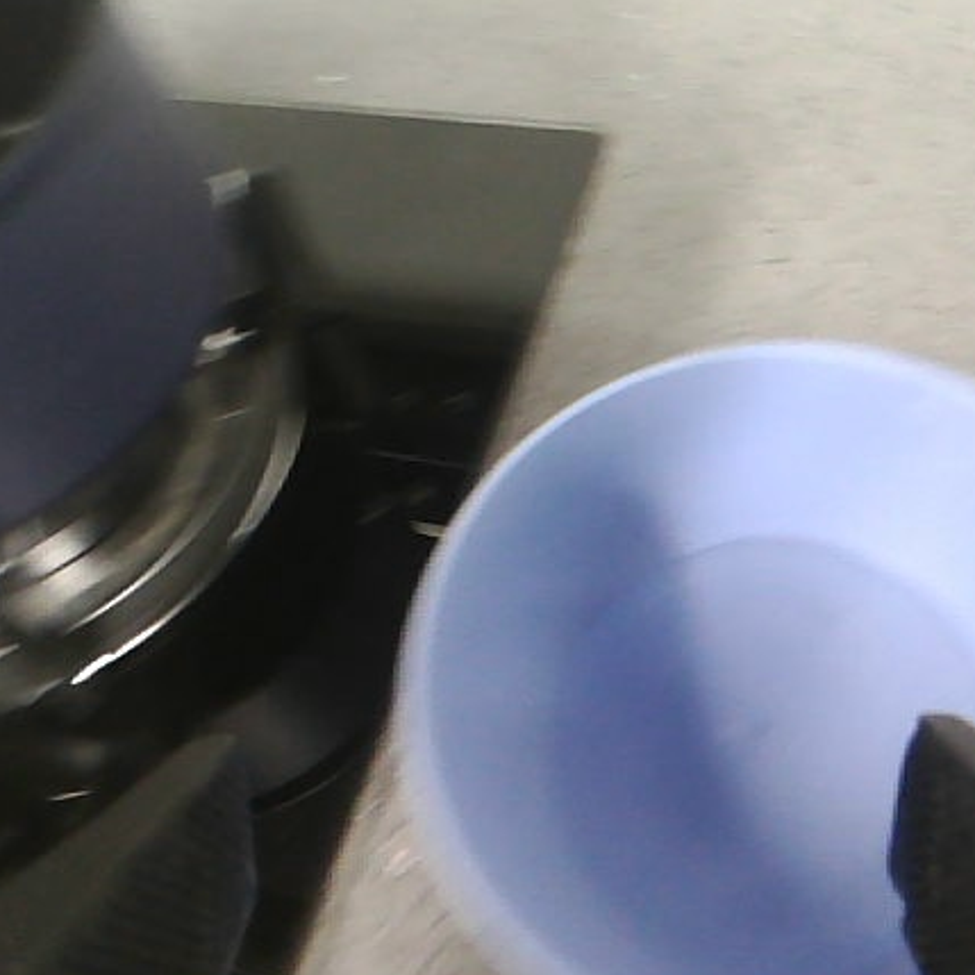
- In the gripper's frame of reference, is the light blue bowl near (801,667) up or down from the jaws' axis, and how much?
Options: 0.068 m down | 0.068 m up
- 0.068 m down
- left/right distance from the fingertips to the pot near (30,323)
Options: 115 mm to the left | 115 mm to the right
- 115 mm to the left
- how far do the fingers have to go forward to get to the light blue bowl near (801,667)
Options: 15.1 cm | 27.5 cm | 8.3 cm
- 15.1 cm
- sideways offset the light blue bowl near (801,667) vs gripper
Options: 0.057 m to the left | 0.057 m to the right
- 0.057 m to the right
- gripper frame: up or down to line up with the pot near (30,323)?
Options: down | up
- up
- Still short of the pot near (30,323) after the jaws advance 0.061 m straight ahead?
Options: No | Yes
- Yes
